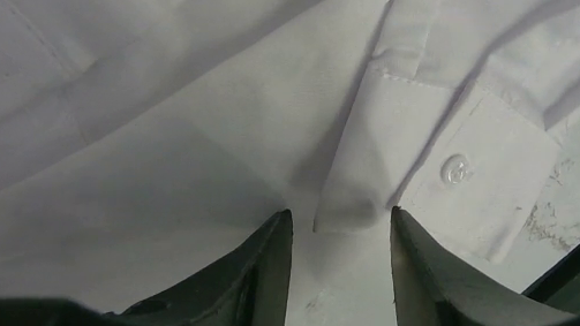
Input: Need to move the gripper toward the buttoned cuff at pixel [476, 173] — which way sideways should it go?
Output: right
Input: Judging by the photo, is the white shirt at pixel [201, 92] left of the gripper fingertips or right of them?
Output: left
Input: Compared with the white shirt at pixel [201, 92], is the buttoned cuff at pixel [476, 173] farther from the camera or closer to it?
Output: farther
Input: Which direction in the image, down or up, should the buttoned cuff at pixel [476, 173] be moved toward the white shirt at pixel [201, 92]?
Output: up
